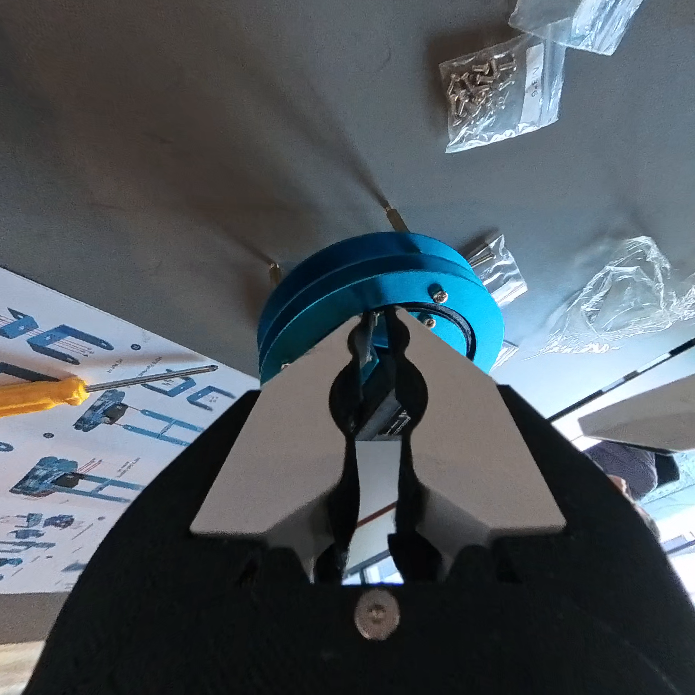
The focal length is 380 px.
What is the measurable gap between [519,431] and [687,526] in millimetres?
3620

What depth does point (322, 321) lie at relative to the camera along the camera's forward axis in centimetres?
15.6

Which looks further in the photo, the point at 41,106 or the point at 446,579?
the point at 41,106

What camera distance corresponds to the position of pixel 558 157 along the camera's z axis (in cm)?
20.2

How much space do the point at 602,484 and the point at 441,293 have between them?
98mm

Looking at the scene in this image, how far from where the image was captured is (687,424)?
0.290 feet

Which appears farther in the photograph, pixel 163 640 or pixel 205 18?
pixel 205 18

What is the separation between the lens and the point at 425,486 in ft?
0.230

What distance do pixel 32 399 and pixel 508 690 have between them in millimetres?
273

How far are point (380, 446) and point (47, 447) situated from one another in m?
0.269

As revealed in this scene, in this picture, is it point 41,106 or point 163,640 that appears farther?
point 41,106

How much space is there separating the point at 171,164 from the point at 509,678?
0.199 meters

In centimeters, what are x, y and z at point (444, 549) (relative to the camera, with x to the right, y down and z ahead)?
(1.9, 3.8, 7.0)

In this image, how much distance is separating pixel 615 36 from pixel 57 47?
0.224 m

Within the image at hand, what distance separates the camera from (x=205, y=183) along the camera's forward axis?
0.595 feet

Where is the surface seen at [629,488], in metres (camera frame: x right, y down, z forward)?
(1.360, 0.678, 1.695)

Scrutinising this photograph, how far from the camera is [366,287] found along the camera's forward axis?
147mm

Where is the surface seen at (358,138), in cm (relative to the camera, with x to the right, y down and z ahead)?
(0.6, -9.7, 17.8)

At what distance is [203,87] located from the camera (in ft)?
0.510

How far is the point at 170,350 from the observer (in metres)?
0.248

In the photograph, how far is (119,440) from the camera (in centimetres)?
29.1
